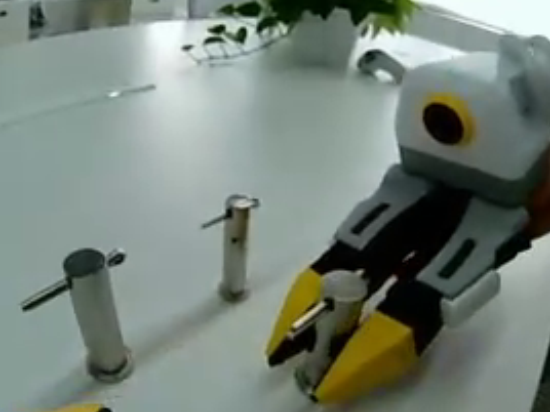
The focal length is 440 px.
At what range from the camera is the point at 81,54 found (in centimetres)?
77.6

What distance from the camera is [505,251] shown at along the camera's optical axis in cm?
18.5

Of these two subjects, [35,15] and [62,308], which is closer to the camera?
[62,308]

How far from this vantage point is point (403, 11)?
33.71 inches

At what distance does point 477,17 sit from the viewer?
2.107 m

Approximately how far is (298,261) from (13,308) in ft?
0.616

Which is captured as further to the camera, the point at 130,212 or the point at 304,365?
the point at 130,212

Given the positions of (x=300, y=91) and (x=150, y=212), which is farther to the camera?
(x=300, y=91)

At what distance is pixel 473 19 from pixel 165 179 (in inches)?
92.67

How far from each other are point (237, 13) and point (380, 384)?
76.8 centimetres

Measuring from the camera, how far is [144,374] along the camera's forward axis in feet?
0.644

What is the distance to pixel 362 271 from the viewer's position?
209 millimetres

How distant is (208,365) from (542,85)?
20.8cm

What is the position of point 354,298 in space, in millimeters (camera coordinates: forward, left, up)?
(170, -31, -37)

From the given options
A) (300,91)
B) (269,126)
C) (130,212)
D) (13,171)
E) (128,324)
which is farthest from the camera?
(300,91)

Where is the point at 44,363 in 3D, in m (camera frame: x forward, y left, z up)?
(0.190, 0.122, -0.077)

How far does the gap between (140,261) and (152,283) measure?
0.078 feet

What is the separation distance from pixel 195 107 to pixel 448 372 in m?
0.440

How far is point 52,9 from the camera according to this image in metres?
3.679

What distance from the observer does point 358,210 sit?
23.0 cm

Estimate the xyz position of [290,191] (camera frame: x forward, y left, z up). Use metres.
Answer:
(0.374, -0.013, 0.012)

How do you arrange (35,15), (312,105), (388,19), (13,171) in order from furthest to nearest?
(35,15) → (388,19) → (312,105) → (13,171)

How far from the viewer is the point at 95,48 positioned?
33.01 inches
